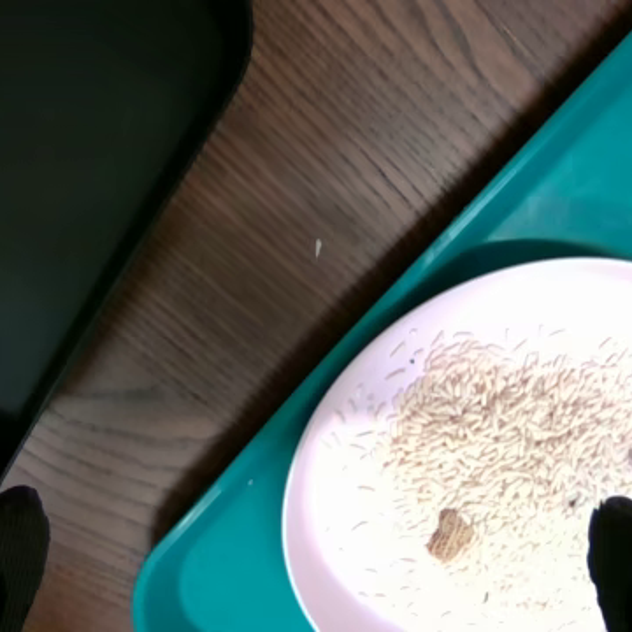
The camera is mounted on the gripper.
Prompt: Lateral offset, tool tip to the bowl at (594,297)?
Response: 9.3 centimetres right

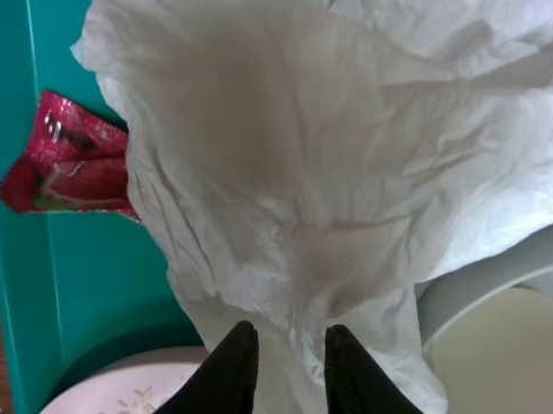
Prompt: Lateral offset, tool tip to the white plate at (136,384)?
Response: 7.5 centimetres left

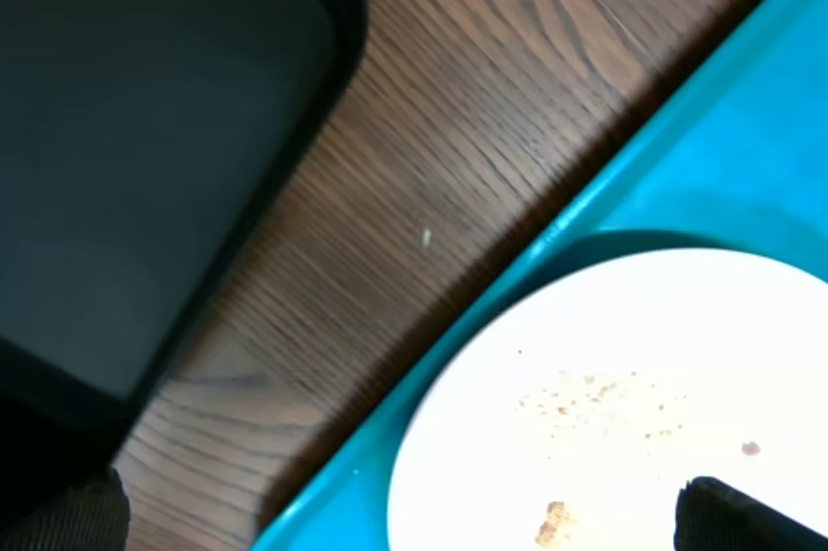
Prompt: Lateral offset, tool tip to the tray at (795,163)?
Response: 13.0 centimetres right

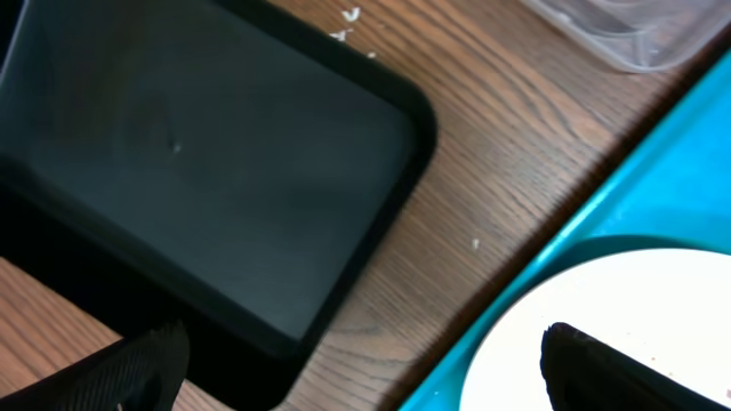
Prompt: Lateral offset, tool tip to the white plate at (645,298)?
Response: 14.1 centimetres right

